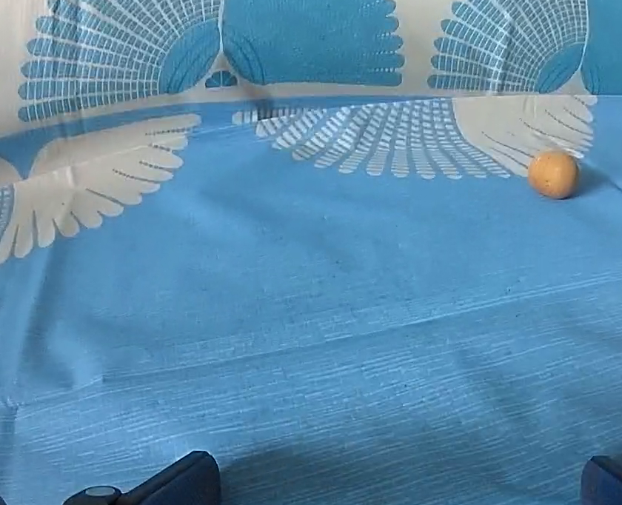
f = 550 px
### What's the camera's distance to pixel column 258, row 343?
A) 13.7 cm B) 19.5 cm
B

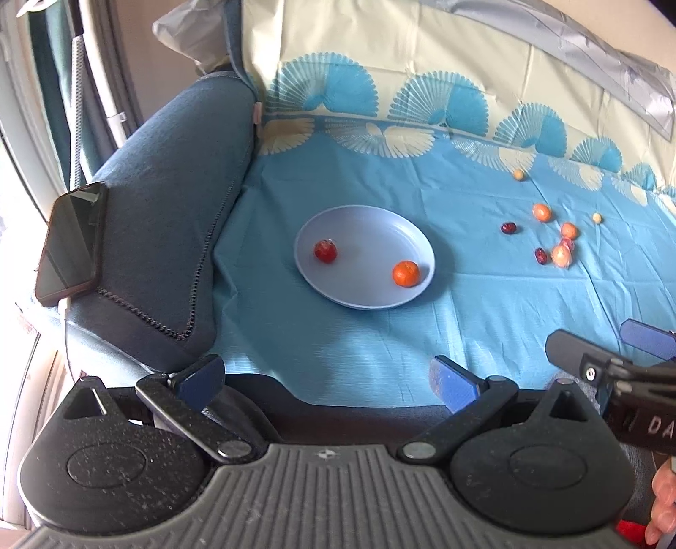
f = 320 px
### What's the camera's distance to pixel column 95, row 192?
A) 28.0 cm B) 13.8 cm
A

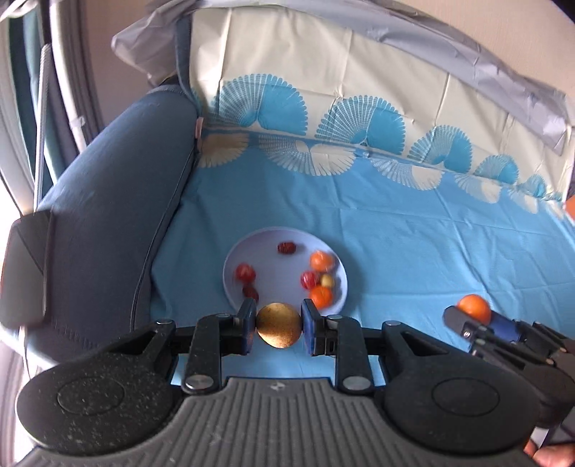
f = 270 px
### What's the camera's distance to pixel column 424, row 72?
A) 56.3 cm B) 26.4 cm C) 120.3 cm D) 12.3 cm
A

